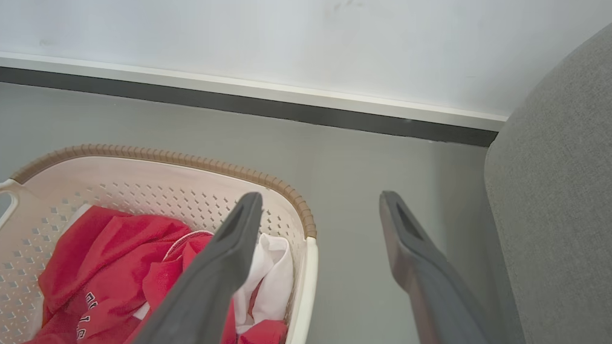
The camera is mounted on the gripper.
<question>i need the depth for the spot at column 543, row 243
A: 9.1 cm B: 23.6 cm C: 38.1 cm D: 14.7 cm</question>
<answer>B</answer>
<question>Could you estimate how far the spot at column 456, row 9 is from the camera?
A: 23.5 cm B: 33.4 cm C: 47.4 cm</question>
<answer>B</answer>
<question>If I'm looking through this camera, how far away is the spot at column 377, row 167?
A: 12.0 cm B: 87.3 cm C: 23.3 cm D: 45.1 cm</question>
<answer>D</answer>
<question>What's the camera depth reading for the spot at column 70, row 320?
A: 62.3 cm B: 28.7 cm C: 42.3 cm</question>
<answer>B</answer>
